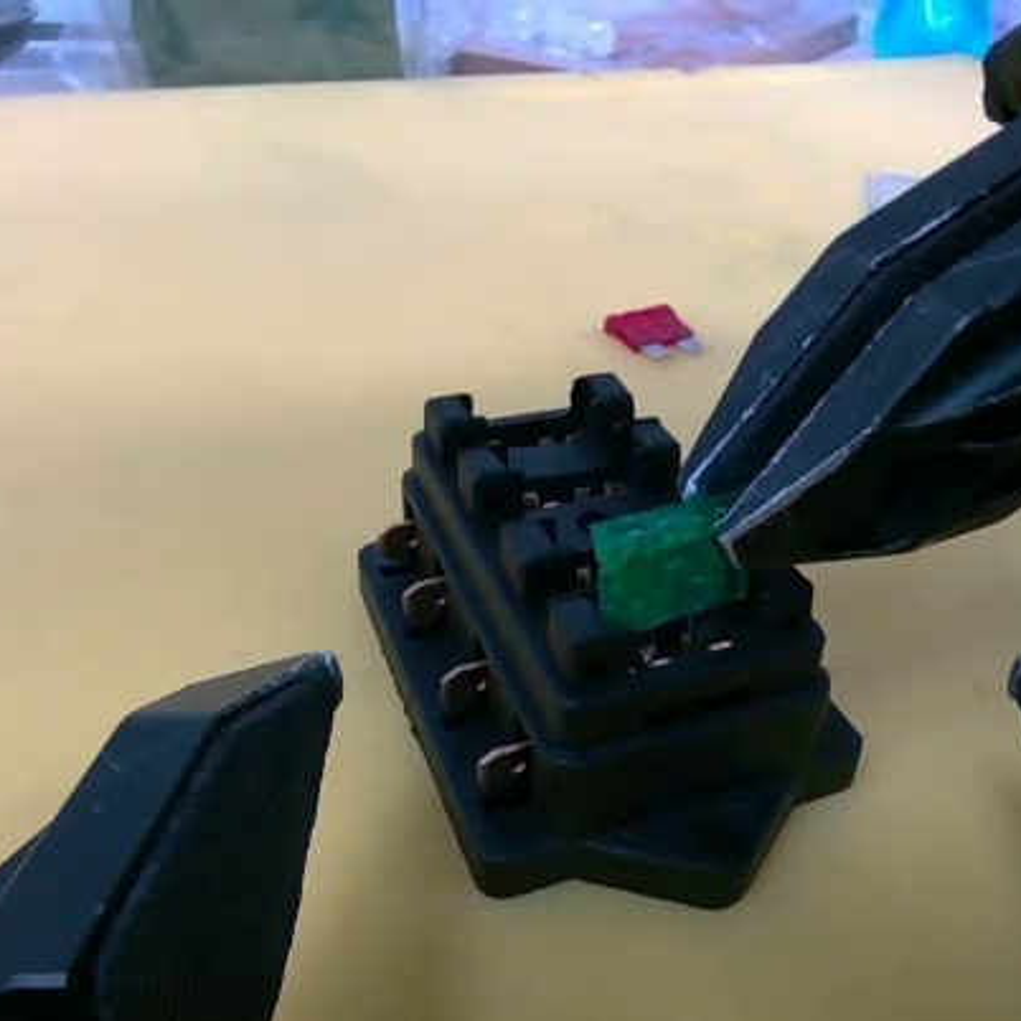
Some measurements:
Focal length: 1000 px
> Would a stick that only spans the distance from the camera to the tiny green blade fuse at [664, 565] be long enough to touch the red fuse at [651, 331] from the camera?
no
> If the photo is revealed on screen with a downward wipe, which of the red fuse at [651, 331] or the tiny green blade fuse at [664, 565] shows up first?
the red fuse
